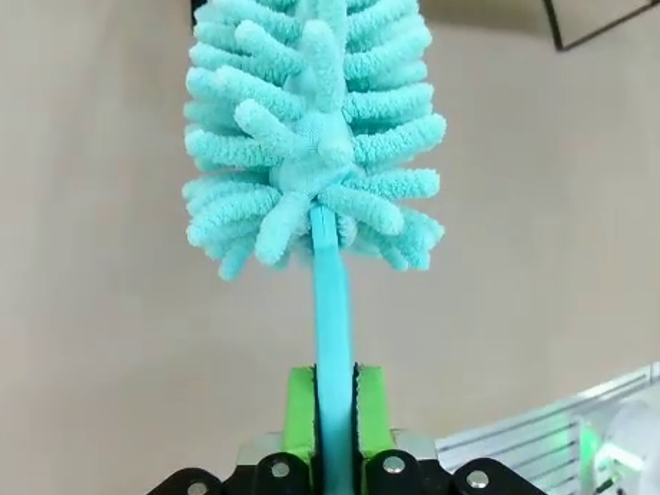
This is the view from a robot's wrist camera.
Input: From the camera, how far is the surface at (123, 424), in inches?
Output: approximately 14.9 in
Input: From the camera, how far is the surface at (181, 293), in inches?
Output: approximately 15.7 in
Input: From the camera, how far is the surface at (435, 47), in inches?
Output: approximately 19.0 in
Input: From the camera, how far is the surface at (596, 424), in inches?
Output: approximately 27.7 in
Input: From the camera, how far is the surface at (262, 85), in inches?
Output: approximately 4.8 in
